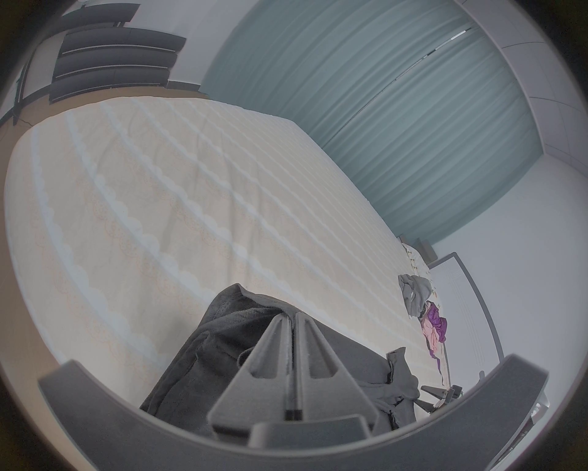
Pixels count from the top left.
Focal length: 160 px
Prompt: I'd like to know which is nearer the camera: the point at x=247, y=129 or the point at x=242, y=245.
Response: The point at x=242, y=245.

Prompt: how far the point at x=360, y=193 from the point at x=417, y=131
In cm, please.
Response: ~85.0 cm.

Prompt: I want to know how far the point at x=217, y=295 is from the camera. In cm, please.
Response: ~15.7 cm.

